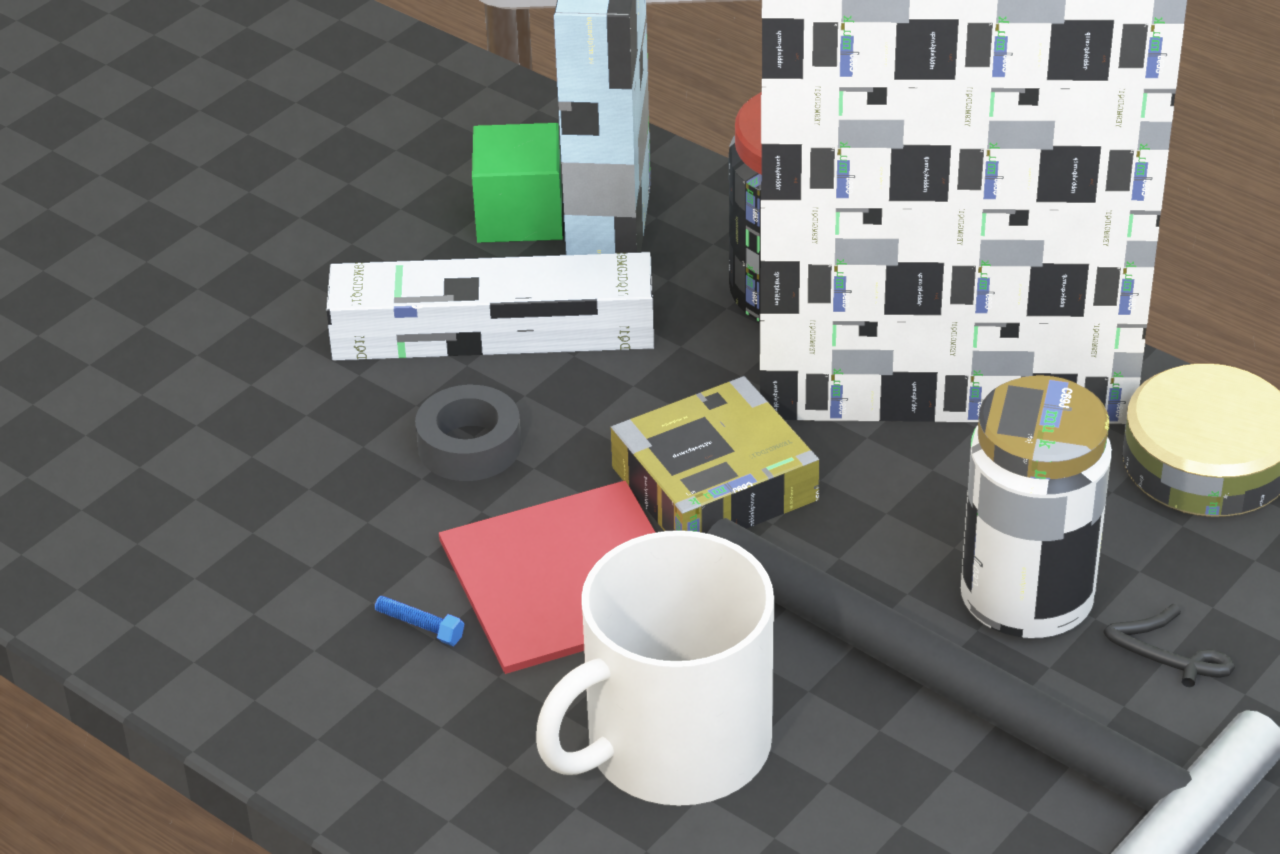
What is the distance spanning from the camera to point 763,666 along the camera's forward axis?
49.28 inches

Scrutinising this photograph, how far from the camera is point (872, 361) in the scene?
1.444 m

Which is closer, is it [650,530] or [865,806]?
[865,806]

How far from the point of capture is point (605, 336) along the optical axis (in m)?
1.513

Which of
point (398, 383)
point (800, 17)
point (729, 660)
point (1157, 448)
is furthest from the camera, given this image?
point (398, 383)

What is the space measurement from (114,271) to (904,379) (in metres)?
0.453

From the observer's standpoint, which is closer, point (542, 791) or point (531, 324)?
point (542, 791)

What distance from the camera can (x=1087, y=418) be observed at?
129.0cm

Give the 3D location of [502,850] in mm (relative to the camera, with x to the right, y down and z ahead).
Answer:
(-61, 189, 1261)

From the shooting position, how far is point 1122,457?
144.6 cm

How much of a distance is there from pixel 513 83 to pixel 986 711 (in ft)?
1.916

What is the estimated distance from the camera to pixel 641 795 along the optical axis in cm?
128.0

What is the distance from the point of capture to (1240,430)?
4.617ft

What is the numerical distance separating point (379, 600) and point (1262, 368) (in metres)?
1.617

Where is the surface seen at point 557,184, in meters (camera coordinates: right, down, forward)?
(-0.046, -0.134, 1.567)

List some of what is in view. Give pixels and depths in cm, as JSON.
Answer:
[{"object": "mug", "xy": [671, 705], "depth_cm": 123.5}]

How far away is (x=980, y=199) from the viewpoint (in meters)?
1.373
